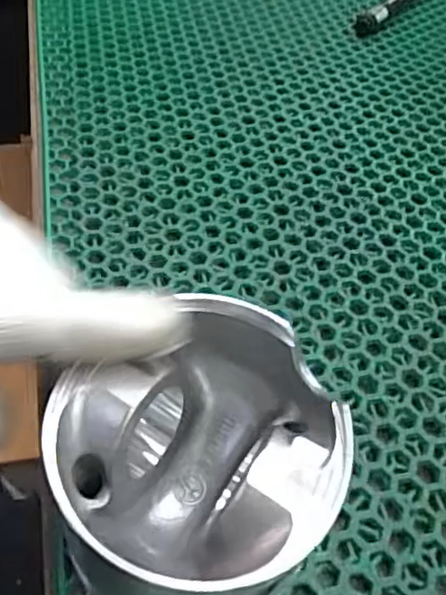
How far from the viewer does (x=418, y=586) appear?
9.05 inches

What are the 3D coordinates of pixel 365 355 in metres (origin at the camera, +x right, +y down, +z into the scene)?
(0.066, 0.027, 0.287)

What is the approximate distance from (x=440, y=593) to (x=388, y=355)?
9.8cm

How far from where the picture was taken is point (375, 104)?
1.357ft

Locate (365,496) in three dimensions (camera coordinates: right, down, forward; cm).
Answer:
(5.6, 7.8, 24.8)

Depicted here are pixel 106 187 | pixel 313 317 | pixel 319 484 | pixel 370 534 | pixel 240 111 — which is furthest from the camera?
pixel 240 111

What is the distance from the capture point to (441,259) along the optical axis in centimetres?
32.6

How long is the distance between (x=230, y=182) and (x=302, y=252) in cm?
6.4

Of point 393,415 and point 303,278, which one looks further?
point 303,278

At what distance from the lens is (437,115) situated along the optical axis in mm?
410

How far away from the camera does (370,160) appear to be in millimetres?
373

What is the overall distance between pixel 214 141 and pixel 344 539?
0.778 ft

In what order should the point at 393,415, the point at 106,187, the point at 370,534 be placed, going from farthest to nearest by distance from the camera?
the point at 106,187 > the point at 393,415 > the point at 370,534

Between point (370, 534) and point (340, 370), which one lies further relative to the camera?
point (340, 370)

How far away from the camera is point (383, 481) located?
0.252 metres

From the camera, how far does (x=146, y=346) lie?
0.183m

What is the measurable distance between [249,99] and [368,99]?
0.277 feet

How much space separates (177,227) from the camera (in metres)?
0.325

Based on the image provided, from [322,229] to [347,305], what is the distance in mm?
52

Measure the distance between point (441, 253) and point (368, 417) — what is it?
0.365 feet

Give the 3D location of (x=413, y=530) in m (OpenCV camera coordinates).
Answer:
(0.073, 0.089, 0.242)

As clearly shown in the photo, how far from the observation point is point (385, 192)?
0.356 m

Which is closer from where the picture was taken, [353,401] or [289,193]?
[353,401]
